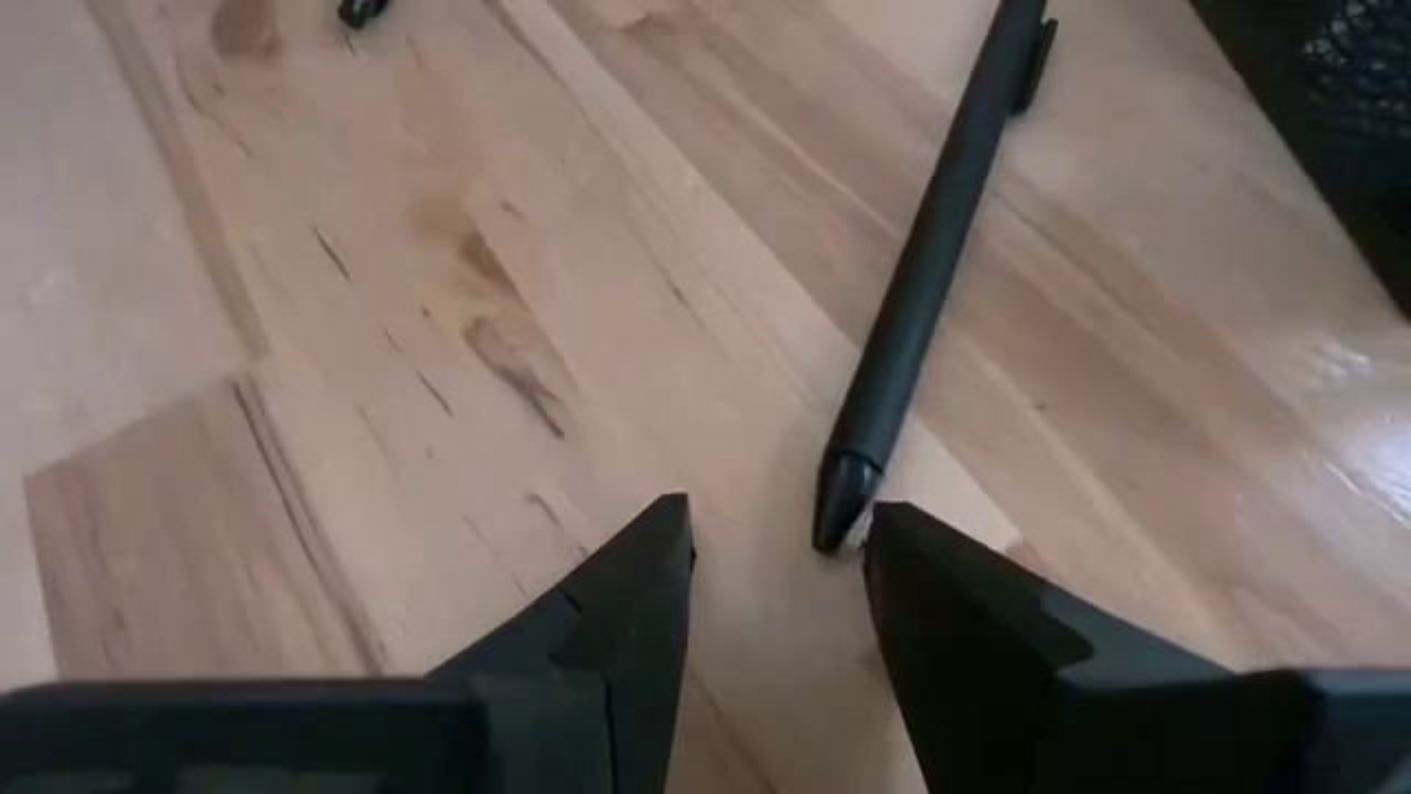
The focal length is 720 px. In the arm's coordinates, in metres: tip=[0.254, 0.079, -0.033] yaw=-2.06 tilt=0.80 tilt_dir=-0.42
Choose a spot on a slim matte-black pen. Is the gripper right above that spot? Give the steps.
Slim matte-black pen: pixel (1010, 62)
Going straight down, the gripper lands at: (788, 519)
Gap right in the image ~ 0.043 m
Gap up in the image ~ 0.083 m
Image right, in the arm's axes = (cos(yaw), sin(yaw)) = (cos(-2.06), sin(-2.06)) = (-0.470, -0.883)
Image up, in the arm's axes = (-sin(yaw), cos(yaw)) = (0.883, -0.470)
Move = gap right * image right + gap up * image up = 0.043 * (-0.470, -0.883) + 0.083 * (0.883, -0.470) = (0.053, -0.077) m
Goal = tip + move = (0.254, 0.079) + (0.053, -0.077) = (0.307, 0.002) m
Distance to move = sqrt(0.053**2 + (-0.077)**2) = 0.093 m
Lined up (within 0.02 m)? 0.093 >= 0.02, so no
